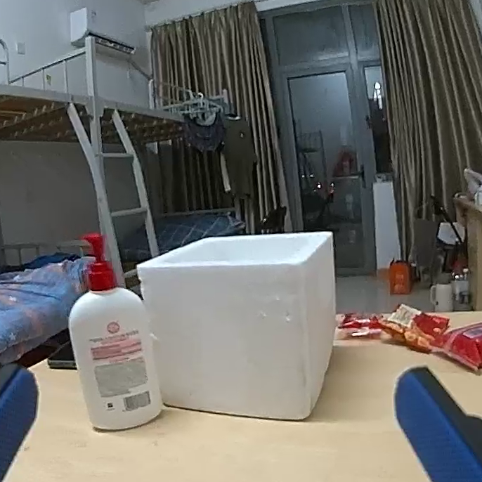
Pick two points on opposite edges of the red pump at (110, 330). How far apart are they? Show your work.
Real size ≈ 7.8 cm
Endpoints: (70, 338), (148, 323)
Apparent size = √((148 − 70)² + (338 − 323)²) = 79 px
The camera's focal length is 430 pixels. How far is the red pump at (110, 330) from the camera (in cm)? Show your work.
Depth = focal length × real size / apparent size = 430 × 7.8 / 79 = 42.5 cm
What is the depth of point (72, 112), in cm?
197.3
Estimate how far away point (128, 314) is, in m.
0.405
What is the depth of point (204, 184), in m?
4.238
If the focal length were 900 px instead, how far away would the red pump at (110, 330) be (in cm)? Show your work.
Depth = focal length × real size / apparent size = 900 × 7.8 / 79 = 88.9 cm
